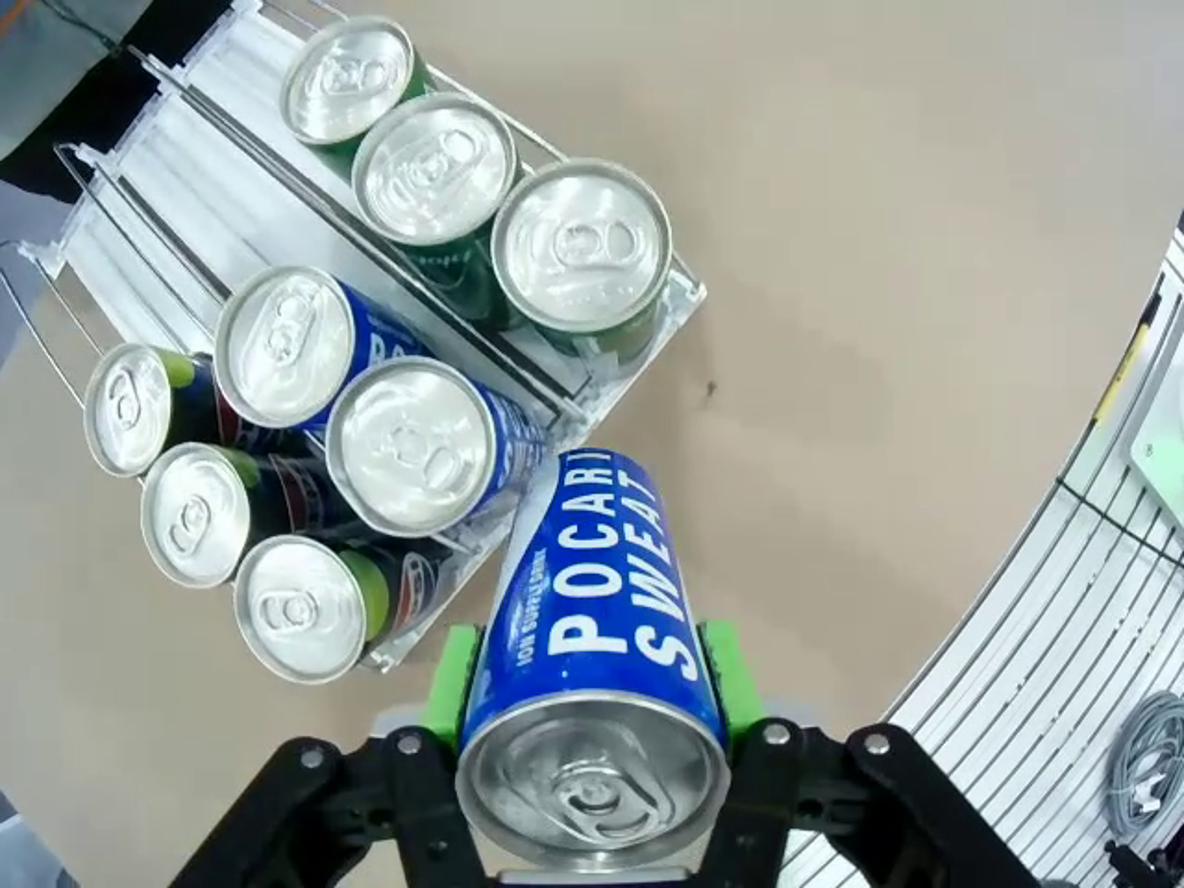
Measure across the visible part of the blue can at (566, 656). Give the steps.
Physical size ≈ 4.2 cm
Edges: (480, 656), (703, 656)
Size in pixels = 703 - 480 = 223 px
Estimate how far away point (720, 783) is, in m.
0.102
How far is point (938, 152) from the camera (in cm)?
31.8
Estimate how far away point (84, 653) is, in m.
0.346
